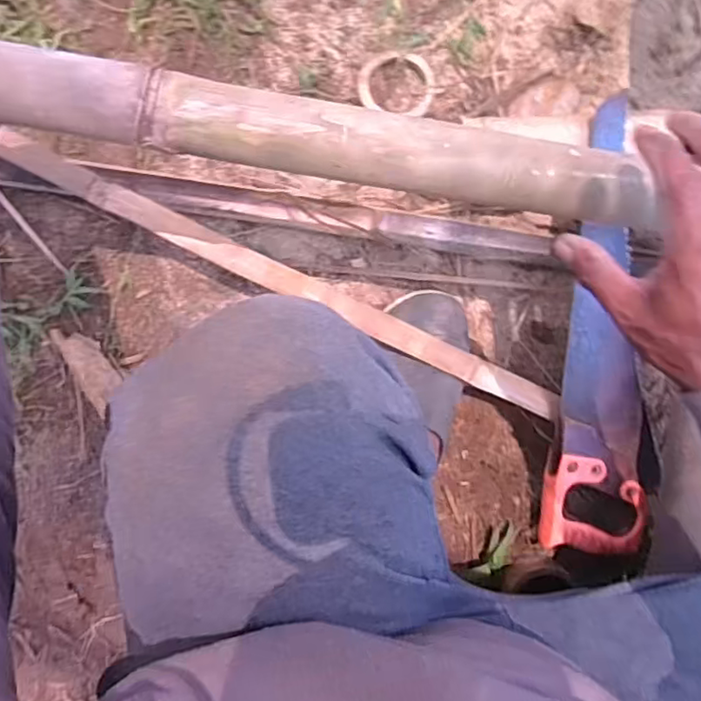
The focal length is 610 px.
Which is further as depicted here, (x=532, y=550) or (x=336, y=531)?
(x=532, y=550)

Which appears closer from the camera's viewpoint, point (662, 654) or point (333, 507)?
point (333, 507)

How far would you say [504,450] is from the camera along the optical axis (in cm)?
67.9

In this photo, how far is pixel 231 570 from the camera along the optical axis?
25.1 cm

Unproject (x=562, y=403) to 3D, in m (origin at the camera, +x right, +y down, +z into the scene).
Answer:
(0.214, 0.052, 0.616)

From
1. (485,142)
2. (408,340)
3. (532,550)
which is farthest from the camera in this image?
(532,550)

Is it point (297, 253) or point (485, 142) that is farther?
point (297, 253)

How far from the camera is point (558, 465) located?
2.038ft

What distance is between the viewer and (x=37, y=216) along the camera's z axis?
2.140 feet

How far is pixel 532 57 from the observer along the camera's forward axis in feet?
2.134

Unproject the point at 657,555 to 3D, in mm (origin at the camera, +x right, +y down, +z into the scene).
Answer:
(312, 205, 631)

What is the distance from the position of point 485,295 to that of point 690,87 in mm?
324

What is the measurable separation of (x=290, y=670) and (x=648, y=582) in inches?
15.13

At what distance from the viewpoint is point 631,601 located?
49.7cm

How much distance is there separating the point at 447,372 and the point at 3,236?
1.608 feet

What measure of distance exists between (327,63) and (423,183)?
31.2 centimetres

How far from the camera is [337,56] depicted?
25.46 inches

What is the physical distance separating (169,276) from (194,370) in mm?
439

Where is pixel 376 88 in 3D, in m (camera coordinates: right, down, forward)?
(0.029, -0.289, 0.649)

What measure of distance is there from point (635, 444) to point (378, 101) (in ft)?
1.507

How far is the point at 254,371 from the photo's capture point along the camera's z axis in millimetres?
247

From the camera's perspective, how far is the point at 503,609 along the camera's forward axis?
46.3cm

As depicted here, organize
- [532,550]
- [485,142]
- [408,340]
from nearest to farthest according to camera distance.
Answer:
[485,142] → [408,340] → [532,550]
